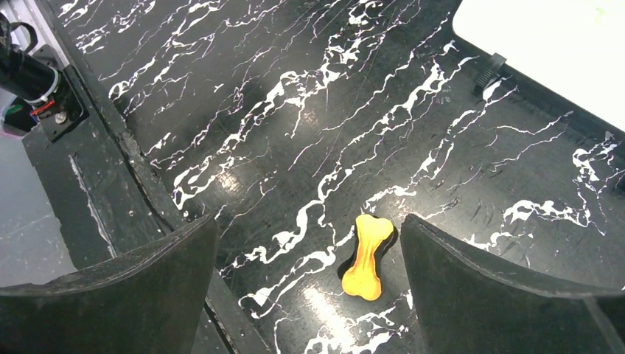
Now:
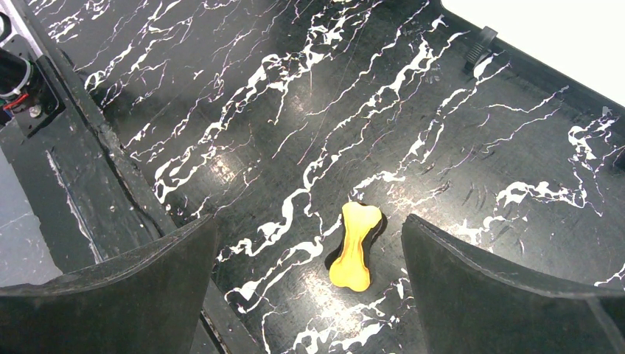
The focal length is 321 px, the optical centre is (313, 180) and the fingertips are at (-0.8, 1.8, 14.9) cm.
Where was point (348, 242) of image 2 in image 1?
[360, 252]
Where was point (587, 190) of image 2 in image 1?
[591, 210]
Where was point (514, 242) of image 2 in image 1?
[520, 257]
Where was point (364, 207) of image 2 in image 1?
[376, 220]
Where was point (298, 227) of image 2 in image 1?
[311, 237]
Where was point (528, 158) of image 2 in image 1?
[534, 177]
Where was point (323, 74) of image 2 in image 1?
[338, 92]
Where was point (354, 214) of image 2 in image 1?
[367, 226]
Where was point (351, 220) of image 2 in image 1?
[364, 231]
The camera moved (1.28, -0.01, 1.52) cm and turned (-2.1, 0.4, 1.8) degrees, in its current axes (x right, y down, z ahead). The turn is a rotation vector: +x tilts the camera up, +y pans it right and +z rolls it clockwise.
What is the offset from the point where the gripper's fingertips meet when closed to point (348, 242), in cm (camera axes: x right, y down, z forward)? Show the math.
Same point in image 1: (360, 252)
Lens distortion: small, but the parallax is too slight for a reliable depth
Depth: about 27.3 cm
Right of the camera = (x - centre x) * depth / focal length = (348 - 313) * 27.3 / 321 = 3.0 cm
Down from the camera = (y - centre y) * depth / focal length = (242 - 180) * 27.3 / 321 = 5.3 cm
From the fingertips = (right, down, depth) - fingertips = (3.0, 5.3, 27.3) - (-0.8, 1.8, 14.9) = (3.8, 3.5, 12.4) cm
Between the fingers? no
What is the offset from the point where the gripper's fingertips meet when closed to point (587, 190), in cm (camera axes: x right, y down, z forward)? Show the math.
Same point in image 1: (591, 210)
Lens distortion: small
Corrected for the turn = (591, 210) rotated by (2.1, -0.4, -1.8) degrees = (587, 189)
Disparity in y = 189 - 190 = -1 px, too small to triangulate
Depth: about 25.8 cm
Right of the camera: about 22.4 cm
Down from the camera: about 0.8 cm
From the fingertips = (right, down, depth) - fingertips = (22.4, 0.8, 25.8) - (-0.8, 1.8, 14.9) = (23.2, -1.0, 10.9) cm
Between the fingers? no
